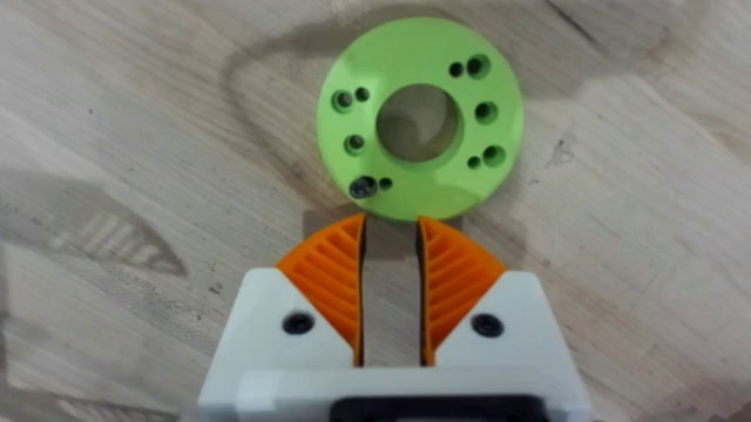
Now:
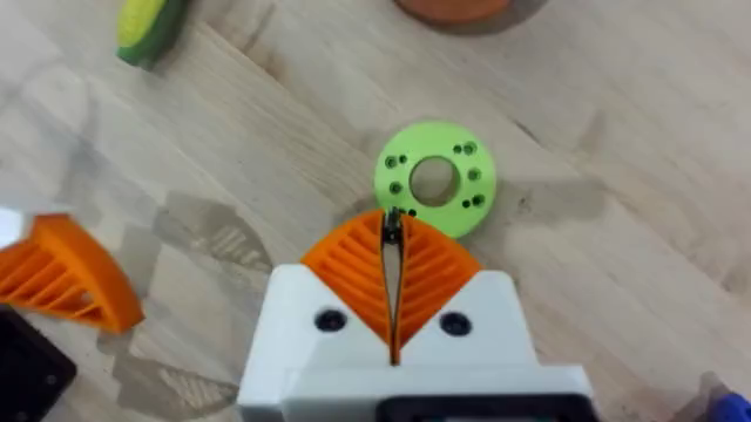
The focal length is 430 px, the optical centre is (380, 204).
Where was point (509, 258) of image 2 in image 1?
[537, 230]
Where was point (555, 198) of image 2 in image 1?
[613, 136]
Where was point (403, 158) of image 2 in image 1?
[362, 92]
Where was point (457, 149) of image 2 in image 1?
[455, 69]
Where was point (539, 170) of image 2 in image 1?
[590, 91]
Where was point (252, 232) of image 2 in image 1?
[140, 219]
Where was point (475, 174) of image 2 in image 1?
[487, 110]
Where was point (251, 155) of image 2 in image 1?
[107, 97]
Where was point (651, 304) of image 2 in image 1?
[738, 278]
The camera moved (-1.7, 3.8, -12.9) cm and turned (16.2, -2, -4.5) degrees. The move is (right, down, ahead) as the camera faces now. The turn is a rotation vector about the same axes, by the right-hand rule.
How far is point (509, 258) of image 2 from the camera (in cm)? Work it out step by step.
In image 1: (537, 230)
Lens distortion: small
Without the rotation = (537, 230) rotated by (-16.2, 2, 4.5) degrees = (557, 373)
Parallax in y = 373 - 258 = 115 px
Pixels from centre = 373 - 204 = 169 px
Depth = (focal length * move down - pixels from centre * move ahead) / parallax = (430 * 3.8 - 169 * (-12.9)) / 115 = (1634 - (-2180.1)) / 115 = 3814.1 / 115 = 33.2 cm
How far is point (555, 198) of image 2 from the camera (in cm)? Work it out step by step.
In image 1: (613, 136)
Lens distortion: small
Without the rotation = (613, 136) rotated by (-16.2, 2, 4.5) degrees = (633, 278)
Parallax in y = 278 - 198 = 80 px
Pixels from centre = 278 - 204 = 74 px
Depth = (focal length * move down - pixels from centre * move ahead) / parallax = (430 * 3.8 - 74 * (-12.9)) / 80 = (1634 - (-954.6)) / 80 = 2588.6 / 80 = 32.4 cm
